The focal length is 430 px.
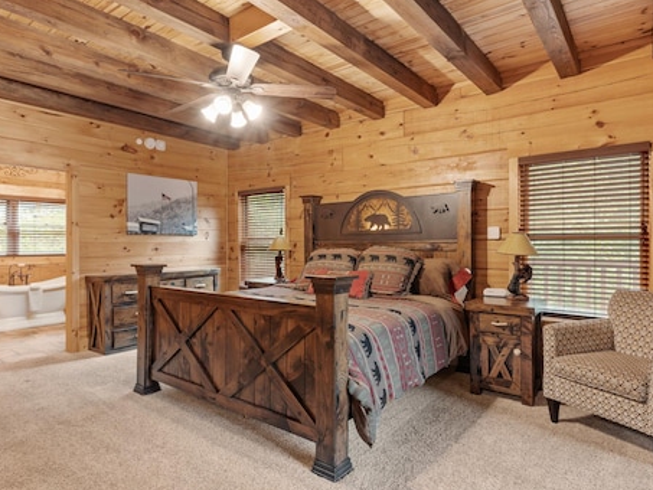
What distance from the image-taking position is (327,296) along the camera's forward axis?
225 cm

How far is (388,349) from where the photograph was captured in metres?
2.77

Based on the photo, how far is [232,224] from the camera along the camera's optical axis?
245 inches

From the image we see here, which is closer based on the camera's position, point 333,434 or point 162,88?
point 333,434

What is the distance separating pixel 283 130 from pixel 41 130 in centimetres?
265

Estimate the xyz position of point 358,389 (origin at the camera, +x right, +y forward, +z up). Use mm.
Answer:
(166, 2312, -772)

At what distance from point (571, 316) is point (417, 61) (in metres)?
2.51

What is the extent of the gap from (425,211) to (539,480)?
8.71 feet

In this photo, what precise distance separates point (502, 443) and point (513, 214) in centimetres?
206

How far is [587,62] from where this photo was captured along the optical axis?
3632 millimetres

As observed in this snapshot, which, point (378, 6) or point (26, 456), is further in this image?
point (378, 6)

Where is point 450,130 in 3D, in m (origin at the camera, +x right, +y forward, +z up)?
(1.24, 4.37, 1.15)

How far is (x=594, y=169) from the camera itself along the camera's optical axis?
11.8 feet

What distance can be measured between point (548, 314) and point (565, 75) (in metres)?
2.02

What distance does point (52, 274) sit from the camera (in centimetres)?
745

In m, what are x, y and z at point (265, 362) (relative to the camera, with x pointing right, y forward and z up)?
(-0.37, 2.61, -0.71)

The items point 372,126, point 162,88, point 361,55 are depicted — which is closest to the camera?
point 361,55

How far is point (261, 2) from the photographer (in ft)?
8.13

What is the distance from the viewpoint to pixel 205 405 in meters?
3.14

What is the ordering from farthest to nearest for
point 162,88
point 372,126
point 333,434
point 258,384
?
1. point 372,126
2. point 162,88
3. point 258,384
4. point 333,434

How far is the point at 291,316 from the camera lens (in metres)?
2.48

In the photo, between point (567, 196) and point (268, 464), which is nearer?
point (268, 464)

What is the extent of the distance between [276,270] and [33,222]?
4857mm
